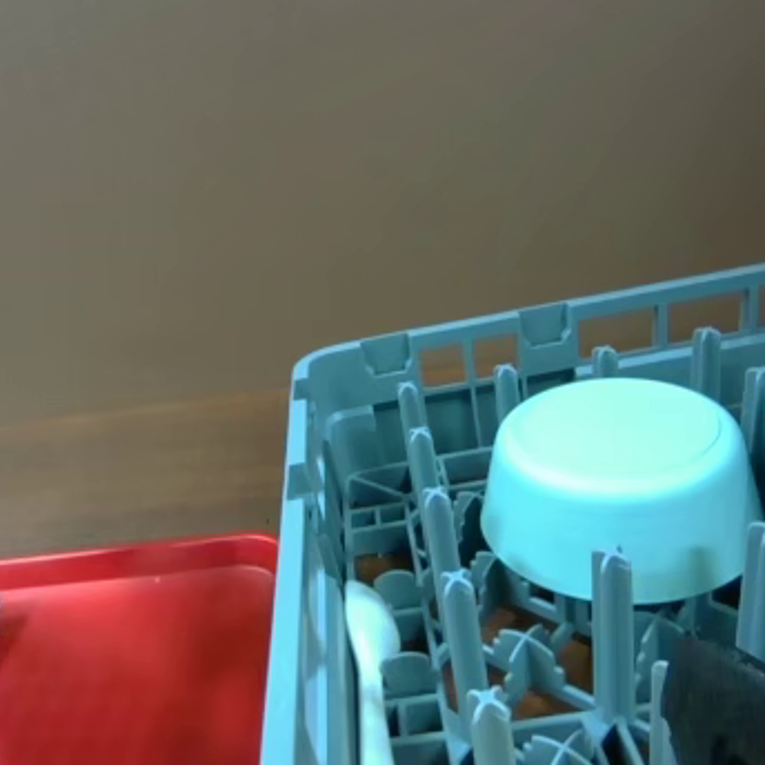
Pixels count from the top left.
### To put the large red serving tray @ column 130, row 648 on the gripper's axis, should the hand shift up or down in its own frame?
The gripper should go down.

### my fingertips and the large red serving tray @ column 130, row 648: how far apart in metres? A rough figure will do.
About 0.32 m from the large red serving tray.

